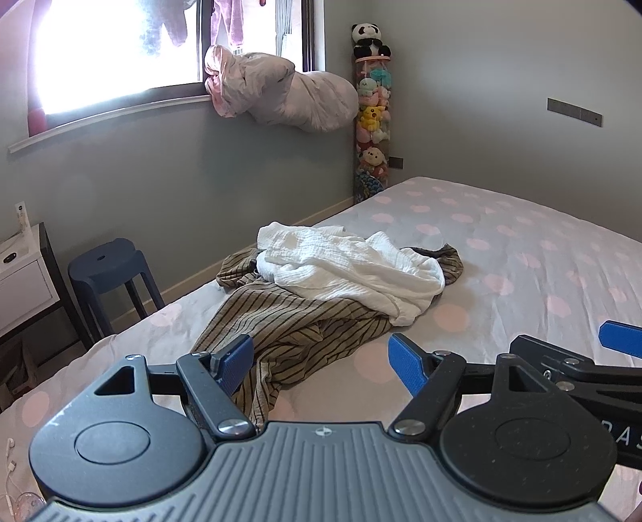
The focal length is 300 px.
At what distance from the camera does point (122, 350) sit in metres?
0.42

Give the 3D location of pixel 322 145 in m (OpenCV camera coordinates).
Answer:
(0.001, -0.833, 1.891)

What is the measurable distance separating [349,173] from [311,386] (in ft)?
6.80

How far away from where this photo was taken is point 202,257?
1444 mm

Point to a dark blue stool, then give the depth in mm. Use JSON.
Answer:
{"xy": [108, 273], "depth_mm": 735}

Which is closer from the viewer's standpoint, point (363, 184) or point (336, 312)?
point (336, 312)

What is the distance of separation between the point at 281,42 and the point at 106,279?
2.37m

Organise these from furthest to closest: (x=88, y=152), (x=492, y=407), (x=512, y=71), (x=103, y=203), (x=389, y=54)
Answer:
(x=389, y=54)
(x=512, y=71)
(x=103, y=203)
(x=88, y=152)
(x=492, y=407)

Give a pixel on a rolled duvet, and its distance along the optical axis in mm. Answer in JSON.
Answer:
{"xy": [280, 92], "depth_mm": 1237}

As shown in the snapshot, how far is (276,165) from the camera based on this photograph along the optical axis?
163.1cm

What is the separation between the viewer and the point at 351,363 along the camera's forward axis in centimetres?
42.1

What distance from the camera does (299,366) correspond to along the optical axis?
0.39m

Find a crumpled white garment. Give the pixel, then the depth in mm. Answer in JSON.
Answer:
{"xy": [344, 273], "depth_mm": 479}

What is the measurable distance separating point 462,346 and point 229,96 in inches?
46.24

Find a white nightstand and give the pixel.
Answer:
[20, 276]

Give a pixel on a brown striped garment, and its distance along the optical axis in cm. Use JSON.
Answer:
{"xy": [289, 333], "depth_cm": 37.6}

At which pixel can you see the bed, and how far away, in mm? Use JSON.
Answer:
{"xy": [521, 249], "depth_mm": 709}

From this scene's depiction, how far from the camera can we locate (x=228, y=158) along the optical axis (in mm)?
1367

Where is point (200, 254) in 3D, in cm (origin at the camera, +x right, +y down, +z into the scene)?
(-62.3, -7.7, 142.9)

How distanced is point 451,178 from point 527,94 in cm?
87.6

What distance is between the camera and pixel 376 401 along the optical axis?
364 millimetres

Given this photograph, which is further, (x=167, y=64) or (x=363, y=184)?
(x=363, y=184)

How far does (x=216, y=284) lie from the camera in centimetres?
60.2
